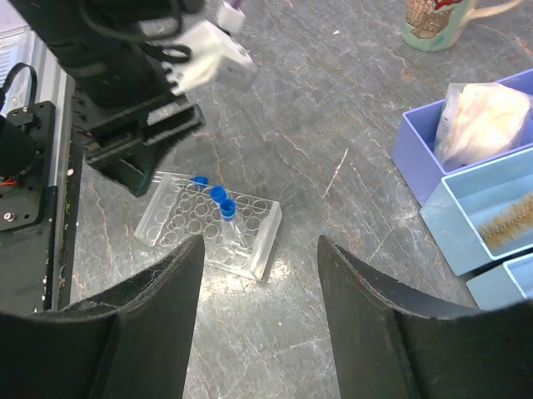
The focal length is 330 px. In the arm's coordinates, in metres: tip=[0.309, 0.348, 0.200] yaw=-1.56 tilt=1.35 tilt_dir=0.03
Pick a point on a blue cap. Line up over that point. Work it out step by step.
Blue cap: at (217, 193)
Spot straight below the gripper: (284, 309)
Error right in the image ≈ -0.049 m
Error up in the image ≈ 0.086 m
Image right, in the arm's axes = (cos(yaw), sin(yaw)) = (cos(-1.56), sin(-1.56)) = (0.011, -1.000)
Image up, in the arm's axes = (-sin(yaw), cos(yaw)) = (1.000, 0.011)
Move = error right × image right + error up × image up = -0.049 × (0.011, -1.000) + 0.086 × (1.000, 0.011) = (0.085, 0.050) m
Target = tip + move = (0.309, 0.348) + (0.085, 0.050) = (0.394, 0.398) m
Length of the move = √(0.085² + 0.050²) = 0.099 m
Lined up to begin with (within 0.02 m)? 0.099 ≥ 0.02, so no
